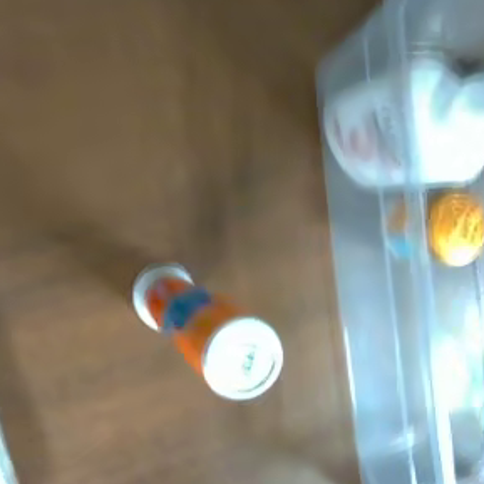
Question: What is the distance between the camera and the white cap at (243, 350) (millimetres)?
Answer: 180 mm

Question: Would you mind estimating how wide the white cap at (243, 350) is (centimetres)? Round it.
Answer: 3 cm

